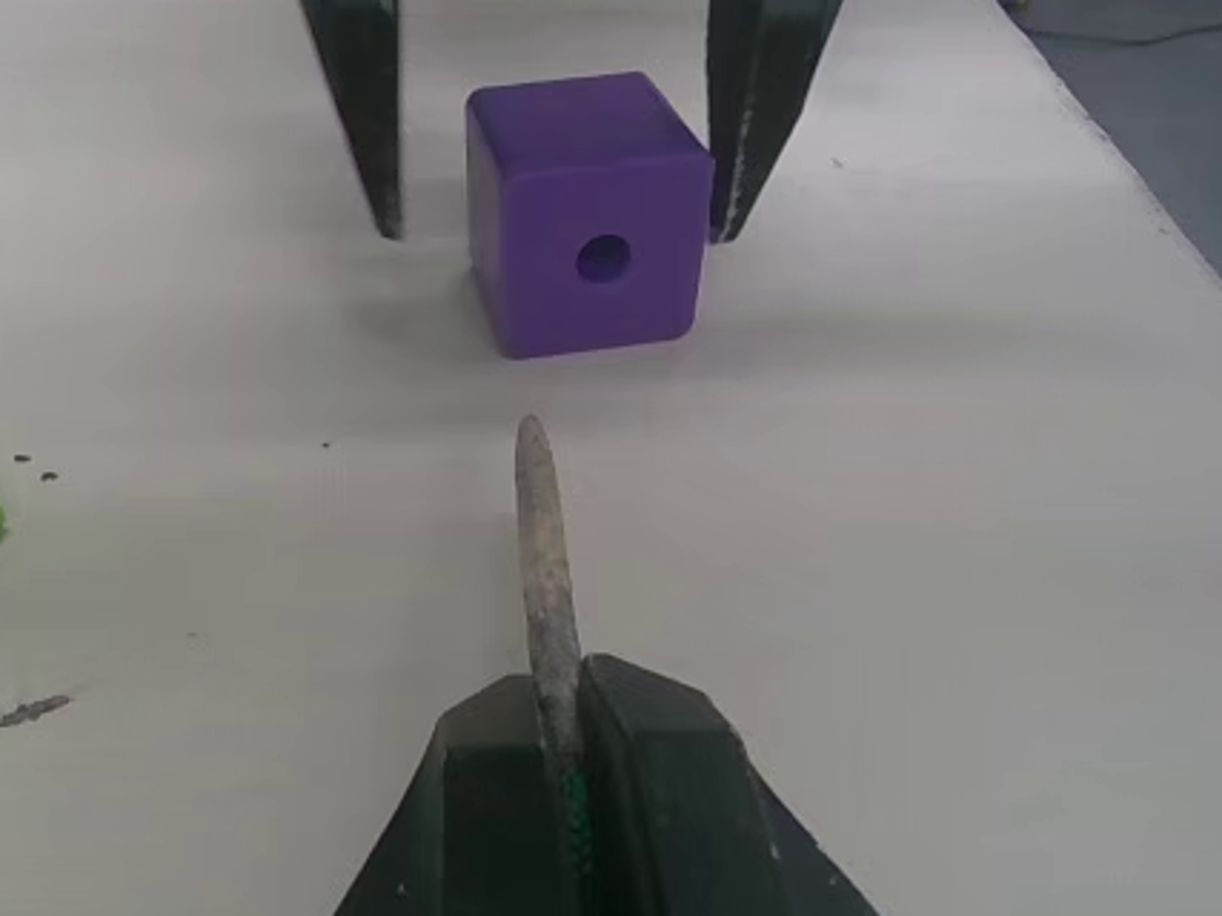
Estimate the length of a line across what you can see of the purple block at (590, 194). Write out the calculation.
Physical size ≈ 3.8 cm
Opposite edges: (578, 81), (606, 345)
Apparent size = sqrt((606 - 578)^2 + (345 - 81)^2) = 265 px
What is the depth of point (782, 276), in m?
0.18
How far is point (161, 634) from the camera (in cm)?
13.0
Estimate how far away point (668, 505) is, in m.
0.14
